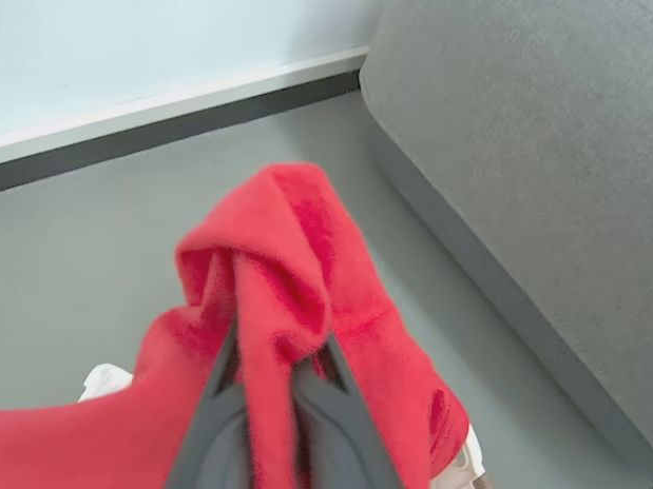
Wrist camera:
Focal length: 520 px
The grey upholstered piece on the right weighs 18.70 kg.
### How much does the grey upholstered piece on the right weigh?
The grey upholstered piece on the right weighs 18.70 kg.

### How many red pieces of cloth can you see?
Just one

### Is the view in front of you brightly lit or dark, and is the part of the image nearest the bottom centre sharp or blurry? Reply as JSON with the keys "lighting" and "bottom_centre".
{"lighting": "bright", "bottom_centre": "blurry"}

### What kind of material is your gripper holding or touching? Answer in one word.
Fabric

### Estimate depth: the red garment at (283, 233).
~0.096 m

